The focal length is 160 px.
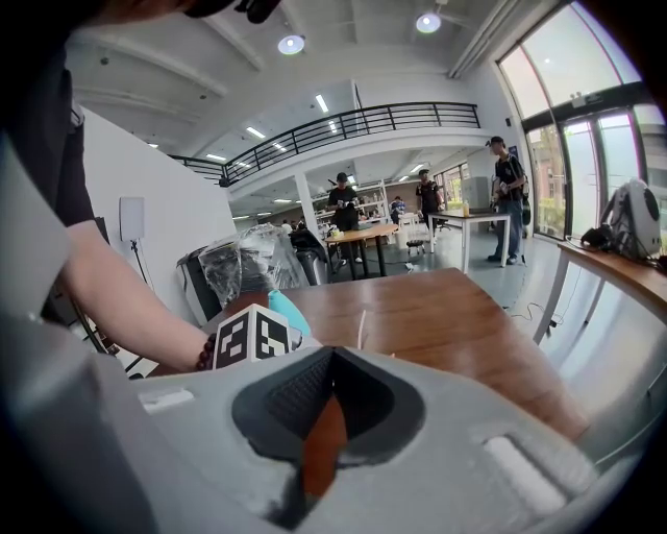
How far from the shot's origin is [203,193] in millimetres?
1860

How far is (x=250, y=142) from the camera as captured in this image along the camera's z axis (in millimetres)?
3719

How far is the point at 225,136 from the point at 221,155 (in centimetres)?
67.6

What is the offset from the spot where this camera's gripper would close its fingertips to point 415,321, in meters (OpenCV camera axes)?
(0.200, 0.076, 0.238)

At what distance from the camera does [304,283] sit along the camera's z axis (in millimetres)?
1425

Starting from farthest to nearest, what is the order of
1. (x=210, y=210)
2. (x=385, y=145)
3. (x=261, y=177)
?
(x=261, y=177) → (x=385, y=145) → (x=210, y=210)

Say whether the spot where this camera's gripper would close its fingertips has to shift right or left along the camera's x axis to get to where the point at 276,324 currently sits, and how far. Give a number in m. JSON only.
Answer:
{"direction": "left", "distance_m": 0.063}

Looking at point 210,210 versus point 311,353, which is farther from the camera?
point 210,210

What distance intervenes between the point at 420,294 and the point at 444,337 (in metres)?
0.178

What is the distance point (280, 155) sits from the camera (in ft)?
11.954

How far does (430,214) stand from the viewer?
7.770 ft

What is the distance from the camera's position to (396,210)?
464.2 centimetres

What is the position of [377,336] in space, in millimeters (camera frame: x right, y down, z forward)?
(97, 155, 334)

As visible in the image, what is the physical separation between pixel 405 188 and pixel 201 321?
6.319m

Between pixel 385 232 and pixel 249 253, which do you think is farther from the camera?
pixel 385 232

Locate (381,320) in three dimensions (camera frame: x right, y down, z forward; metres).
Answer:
(0.119, 0.134, 0.379)

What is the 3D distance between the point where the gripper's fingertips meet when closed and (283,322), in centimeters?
10.5

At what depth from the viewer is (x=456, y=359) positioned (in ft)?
0.725

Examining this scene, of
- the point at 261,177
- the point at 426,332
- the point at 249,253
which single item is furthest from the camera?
the point at 261,177

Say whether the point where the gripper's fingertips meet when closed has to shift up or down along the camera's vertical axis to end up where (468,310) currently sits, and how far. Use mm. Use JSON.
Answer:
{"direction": "down", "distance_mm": 53}

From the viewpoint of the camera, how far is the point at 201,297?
131.2cm

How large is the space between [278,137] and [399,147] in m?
3.096

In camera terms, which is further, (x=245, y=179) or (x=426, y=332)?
(x=245, y=179)

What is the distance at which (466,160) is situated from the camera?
3.444 meters

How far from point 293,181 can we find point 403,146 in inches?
125.15

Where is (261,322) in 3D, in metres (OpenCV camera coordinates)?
(-0.078, 0.058, 0.154)

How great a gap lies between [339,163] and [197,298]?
3971mm
